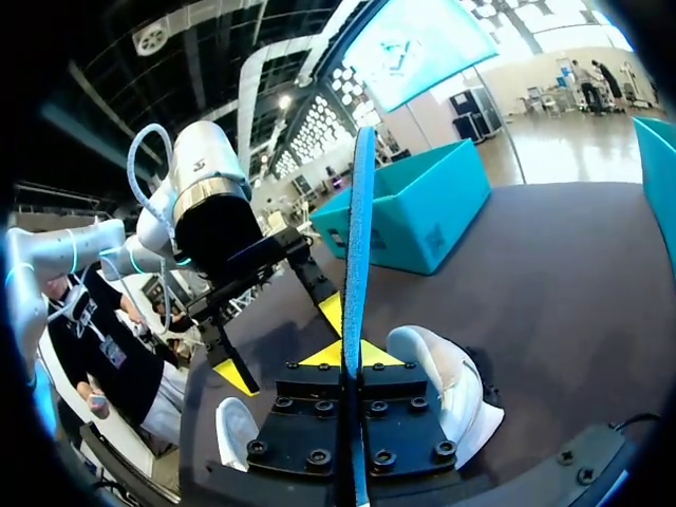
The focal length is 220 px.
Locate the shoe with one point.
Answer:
[444,381]

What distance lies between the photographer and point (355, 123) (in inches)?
214.84

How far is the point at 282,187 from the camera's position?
6.466 meters

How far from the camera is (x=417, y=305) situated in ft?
1.006

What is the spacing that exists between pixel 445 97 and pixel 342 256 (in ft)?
17.353

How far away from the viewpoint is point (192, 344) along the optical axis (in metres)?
2.994

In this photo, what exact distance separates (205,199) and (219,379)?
0.488 metres

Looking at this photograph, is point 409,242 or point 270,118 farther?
point 270,118

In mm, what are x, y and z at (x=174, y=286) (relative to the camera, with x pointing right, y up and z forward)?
(-3676, -554, 3498)

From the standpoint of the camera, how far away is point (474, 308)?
0.241m

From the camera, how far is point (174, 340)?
9.223 feet

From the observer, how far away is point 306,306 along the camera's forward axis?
0.491 m

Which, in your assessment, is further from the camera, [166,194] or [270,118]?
[270,118]

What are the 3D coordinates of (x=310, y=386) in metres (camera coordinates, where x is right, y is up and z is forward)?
(-0.015, -0.045, 0.069)

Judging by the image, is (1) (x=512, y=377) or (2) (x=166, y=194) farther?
(2) (x=166, y=194)

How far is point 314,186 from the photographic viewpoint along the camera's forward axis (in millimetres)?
6501

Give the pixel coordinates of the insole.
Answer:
(358, 265)

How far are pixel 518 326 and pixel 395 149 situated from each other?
238.54 inches

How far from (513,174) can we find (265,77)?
5.916 metres
